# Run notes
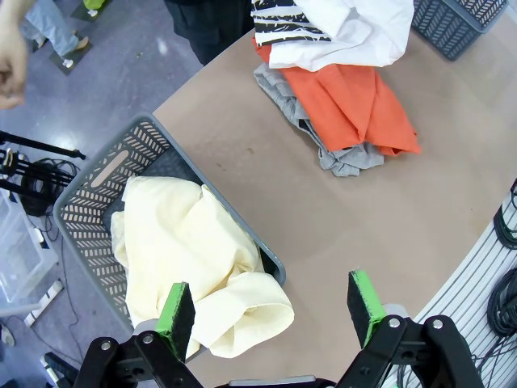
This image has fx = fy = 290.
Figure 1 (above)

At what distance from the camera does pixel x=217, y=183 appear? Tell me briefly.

Somewhere near 488 mm.

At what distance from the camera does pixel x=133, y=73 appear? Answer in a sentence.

Its depth is about 1535 mm.

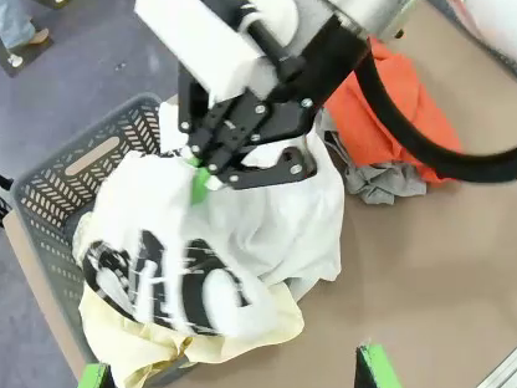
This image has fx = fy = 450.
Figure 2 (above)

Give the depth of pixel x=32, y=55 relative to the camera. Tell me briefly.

Somewhere near 2003 mm.

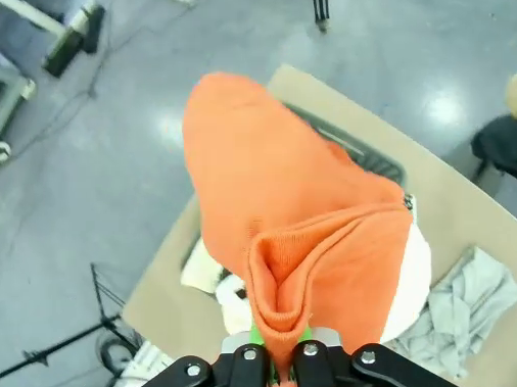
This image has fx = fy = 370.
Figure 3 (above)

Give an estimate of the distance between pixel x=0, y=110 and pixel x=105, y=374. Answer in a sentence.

I get 1536 mm.

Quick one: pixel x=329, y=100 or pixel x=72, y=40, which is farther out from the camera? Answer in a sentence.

Pixel x=72, y=40 lies farther out.

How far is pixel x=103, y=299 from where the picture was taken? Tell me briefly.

1674 mm.

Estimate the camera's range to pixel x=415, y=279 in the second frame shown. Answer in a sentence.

I'd say 544 mm.

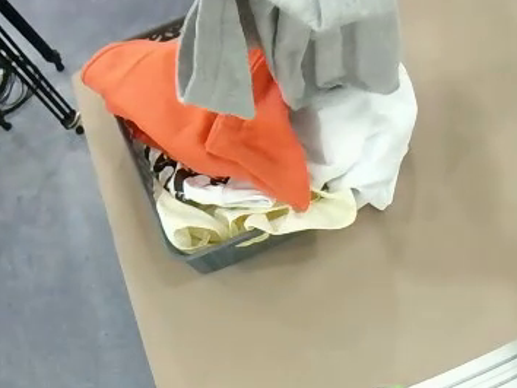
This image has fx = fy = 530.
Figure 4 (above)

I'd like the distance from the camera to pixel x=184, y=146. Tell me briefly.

Looks like 522 mm.

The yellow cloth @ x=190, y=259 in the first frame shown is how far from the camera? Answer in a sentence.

Its depth is about 364 mm.

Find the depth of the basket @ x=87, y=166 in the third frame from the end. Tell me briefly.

Maybe 563 mm.

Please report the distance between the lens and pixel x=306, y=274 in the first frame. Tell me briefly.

454 mm, roughly.

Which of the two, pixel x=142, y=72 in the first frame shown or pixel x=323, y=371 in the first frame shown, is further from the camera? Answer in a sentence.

It would be pixel x=142, y=72 in the first frame shown.

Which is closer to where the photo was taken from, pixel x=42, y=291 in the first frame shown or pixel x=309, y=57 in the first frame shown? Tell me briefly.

Pixel x=309, y=57 in the first frame shown, I think.

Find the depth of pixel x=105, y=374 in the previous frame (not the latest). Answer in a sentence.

The camera is 1697 mm from pixel x=105, y=374 in the previous frame (not the latest).

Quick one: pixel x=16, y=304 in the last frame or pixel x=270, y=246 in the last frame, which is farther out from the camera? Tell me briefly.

Looks like pixel x=16, y=304 in the last frame.

